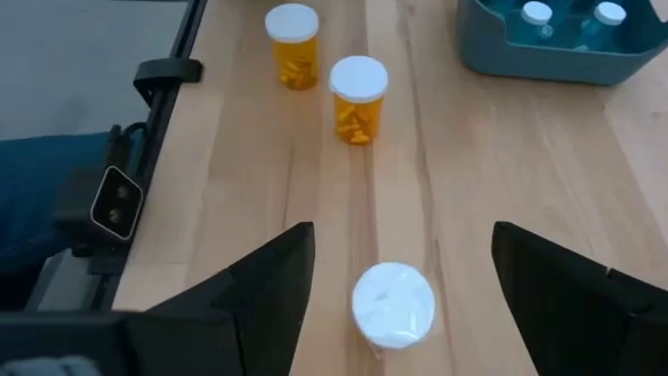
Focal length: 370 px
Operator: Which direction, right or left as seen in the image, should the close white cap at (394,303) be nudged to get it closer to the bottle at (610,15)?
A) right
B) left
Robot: A) right
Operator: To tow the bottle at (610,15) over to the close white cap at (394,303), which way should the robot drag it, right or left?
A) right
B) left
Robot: B) left
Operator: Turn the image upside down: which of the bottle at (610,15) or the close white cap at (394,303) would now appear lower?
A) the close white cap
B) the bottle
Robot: B) the bottle
